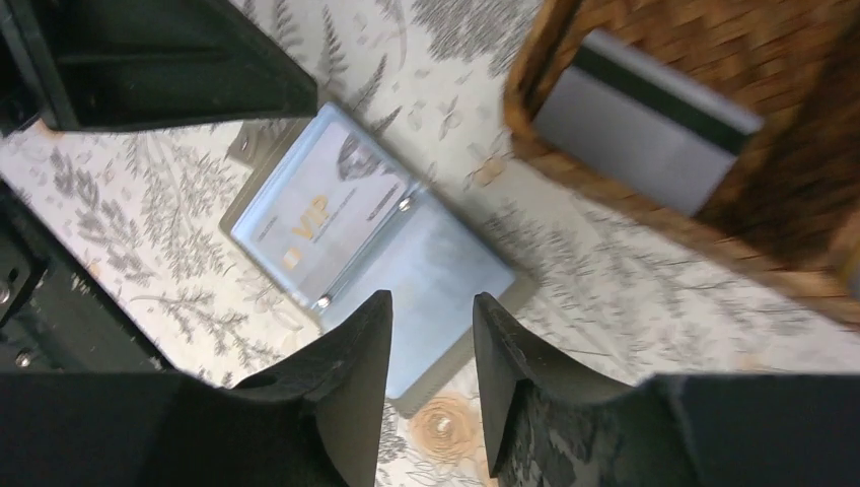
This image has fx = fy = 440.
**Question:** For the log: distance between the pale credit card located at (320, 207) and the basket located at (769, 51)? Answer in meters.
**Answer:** 0.223 m

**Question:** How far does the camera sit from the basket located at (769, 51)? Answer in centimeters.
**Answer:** 18.7 cm

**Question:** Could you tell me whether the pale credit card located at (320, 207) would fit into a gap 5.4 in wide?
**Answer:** yep

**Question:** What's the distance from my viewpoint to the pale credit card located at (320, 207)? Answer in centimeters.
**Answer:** 24.2 cm

